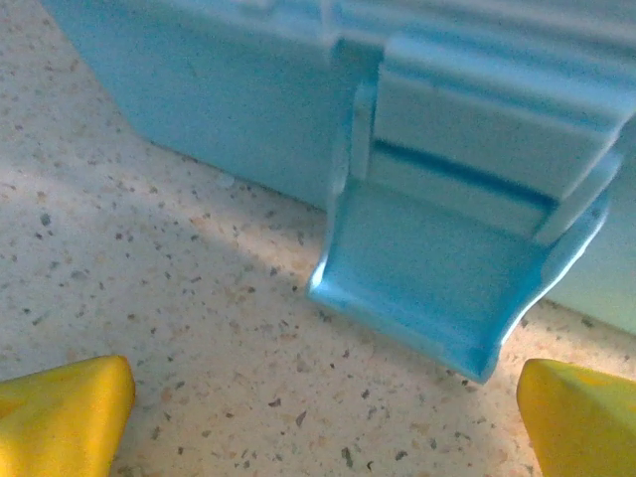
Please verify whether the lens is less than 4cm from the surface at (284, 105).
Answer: Nope
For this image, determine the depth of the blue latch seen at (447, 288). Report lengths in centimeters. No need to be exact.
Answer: The depth is 9cm.
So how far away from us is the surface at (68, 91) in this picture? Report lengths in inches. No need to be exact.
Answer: Approximately 7in.
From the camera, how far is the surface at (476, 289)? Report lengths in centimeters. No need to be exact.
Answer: Depth: 9cm.
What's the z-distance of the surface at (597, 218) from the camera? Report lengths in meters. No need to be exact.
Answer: About 0.06m from the camera.
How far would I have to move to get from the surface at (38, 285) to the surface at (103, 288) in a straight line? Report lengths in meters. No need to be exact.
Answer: Approximately 0.02m.
